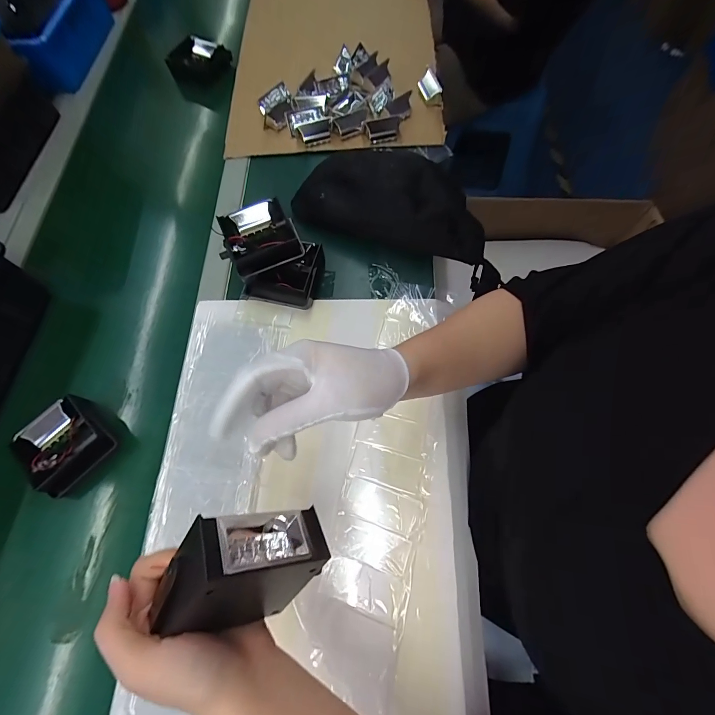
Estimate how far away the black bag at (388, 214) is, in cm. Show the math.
Endpoints: (296, 192), (485, 241)
Real size ≈ 28.4 cm
Apparent size = √((485 - 296)² + (241 - 192)²) = 195 px
Focal length ≈ 350 px
Distance from the camera = focal length · real size / apparent size = 350 · 28.4 / 195 = 51.0 cm
